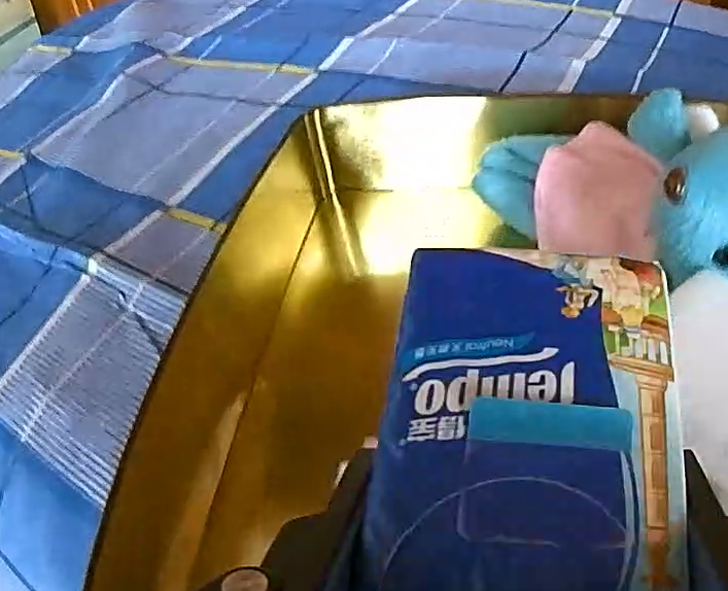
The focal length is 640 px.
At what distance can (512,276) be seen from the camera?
12.0cm

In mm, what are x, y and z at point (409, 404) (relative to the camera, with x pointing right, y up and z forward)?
(8, -19, 108)

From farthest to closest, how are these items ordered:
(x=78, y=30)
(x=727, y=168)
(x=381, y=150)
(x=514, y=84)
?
(x=78, y=30)
(x=514, y=84)
(x=381, y=150)
(x=727, y=168)

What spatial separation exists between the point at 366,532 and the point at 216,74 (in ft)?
1.429

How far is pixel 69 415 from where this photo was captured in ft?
0.832

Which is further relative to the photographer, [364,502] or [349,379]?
[349,379]

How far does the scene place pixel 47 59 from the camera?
1.964 feet

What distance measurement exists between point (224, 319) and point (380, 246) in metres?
0.089

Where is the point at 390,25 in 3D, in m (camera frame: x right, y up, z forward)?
(0.013, 0.211, 0.467)

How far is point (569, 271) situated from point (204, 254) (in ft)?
0.751

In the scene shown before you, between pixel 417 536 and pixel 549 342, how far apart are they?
1.64 inches

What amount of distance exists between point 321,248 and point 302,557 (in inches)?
8.67

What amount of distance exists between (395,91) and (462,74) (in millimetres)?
45

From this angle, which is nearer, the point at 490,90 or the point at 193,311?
the point at 193,311

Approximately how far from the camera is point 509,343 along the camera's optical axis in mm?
111

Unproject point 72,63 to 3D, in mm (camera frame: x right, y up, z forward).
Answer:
(-306, 225, 563)

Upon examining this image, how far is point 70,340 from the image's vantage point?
11.23 inches

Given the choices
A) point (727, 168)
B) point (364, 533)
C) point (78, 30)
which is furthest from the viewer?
point (78, 30)

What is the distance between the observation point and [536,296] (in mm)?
116

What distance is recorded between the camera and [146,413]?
7.34 inches

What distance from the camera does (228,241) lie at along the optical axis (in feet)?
0.780

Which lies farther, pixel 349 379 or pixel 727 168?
pixel 349 379

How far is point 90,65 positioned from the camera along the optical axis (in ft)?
1.784
